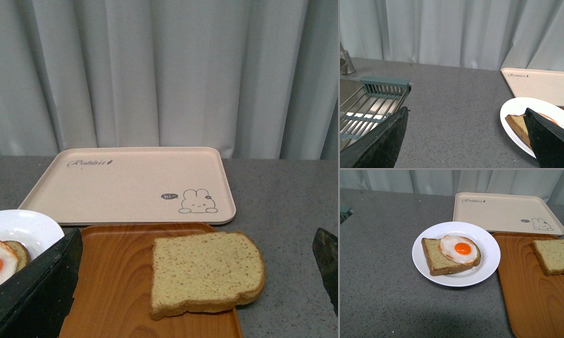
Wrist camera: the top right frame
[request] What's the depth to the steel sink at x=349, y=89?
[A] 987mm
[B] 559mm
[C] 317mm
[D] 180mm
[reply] B
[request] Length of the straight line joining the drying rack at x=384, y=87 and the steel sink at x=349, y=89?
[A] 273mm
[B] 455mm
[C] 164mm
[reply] C
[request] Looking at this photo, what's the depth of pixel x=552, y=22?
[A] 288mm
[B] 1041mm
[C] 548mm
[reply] C
